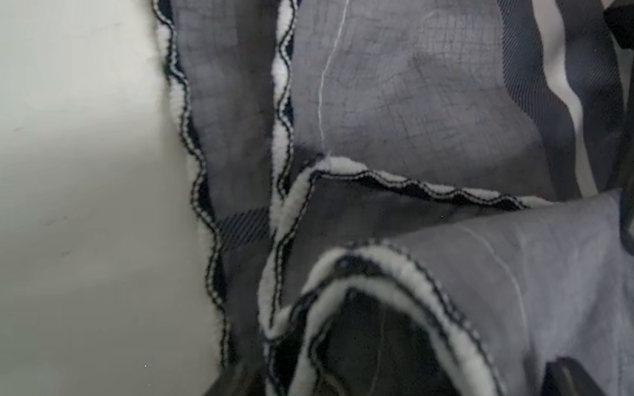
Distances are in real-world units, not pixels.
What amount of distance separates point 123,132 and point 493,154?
0.104 m

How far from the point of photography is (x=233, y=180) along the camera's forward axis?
5.03 inches

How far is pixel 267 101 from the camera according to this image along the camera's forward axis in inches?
5.10

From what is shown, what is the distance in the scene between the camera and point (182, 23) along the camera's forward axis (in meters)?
0.126

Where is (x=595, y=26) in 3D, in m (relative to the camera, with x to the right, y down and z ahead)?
(0.117, -0.067, 0.184)

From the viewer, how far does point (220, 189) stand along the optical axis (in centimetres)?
12.7

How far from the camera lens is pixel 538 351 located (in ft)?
0.281

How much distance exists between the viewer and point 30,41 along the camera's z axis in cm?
11.6

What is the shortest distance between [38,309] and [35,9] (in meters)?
0.059

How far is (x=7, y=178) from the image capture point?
114mm

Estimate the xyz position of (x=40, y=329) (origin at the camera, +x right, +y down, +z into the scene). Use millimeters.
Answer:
(-52, 22, 115)

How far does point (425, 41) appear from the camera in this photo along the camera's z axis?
145 mm

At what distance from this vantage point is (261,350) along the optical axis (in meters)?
0.128

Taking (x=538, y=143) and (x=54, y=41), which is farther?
(x=538, y=143)

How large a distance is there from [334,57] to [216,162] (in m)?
0.039

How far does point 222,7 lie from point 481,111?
8.3cm

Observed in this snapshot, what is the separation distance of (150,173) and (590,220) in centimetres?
10.5

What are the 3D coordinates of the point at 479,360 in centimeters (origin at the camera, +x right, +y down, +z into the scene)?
(2.4, 2.2, 7.4)

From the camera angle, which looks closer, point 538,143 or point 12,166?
point 12,166

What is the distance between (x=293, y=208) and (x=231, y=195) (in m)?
0.015
